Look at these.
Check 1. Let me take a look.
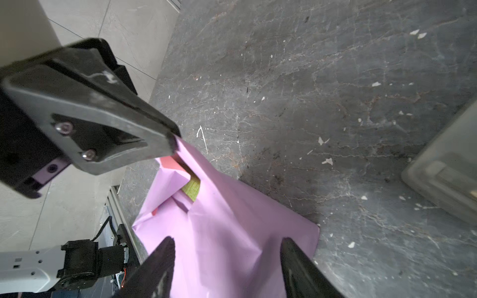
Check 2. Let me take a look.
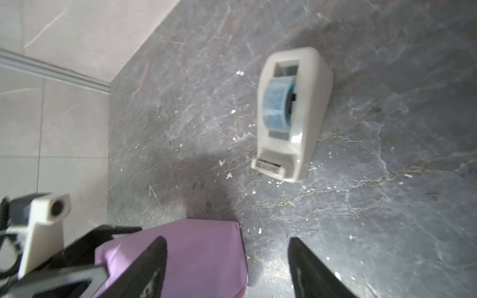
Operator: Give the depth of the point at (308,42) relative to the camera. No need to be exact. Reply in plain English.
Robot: 7 inches or so.
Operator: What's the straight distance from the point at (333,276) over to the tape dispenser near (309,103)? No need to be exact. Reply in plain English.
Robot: About 5 inches apart.
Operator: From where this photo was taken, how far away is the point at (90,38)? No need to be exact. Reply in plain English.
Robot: It's about 19 inches away.
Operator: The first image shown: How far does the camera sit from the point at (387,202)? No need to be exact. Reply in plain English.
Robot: Approximately 6 inches.
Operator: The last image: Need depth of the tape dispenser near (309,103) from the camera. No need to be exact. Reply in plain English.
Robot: 6 inches.
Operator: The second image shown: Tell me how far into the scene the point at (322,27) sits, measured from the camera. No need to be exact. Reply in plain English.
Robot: 7 inches from the camera.
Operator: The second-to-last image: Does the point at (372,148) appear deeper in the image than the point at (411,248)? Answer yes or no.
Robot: Yes
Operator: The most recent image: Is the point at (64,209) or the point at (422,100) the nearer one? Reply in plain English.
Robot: the point at (422,100)
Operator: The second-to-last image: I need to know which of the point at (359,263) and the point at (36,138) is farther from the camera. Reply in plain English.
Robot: the point at (359,263)
